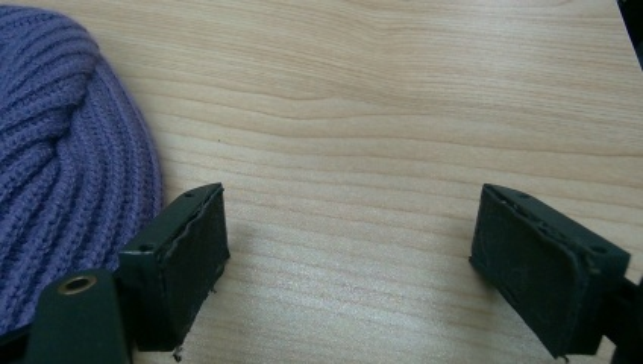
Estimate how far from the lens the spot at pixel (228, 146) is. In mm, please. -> 122 mm
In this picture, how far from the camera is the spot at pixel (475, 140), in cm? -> 12.3 cm
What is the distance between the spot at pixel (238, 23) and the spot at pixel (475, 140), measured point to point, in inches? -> 4.7 in
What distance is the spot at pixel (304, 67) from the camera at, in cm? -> 14.1 cm
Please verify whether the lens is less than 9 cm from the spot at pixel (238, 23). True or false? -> False
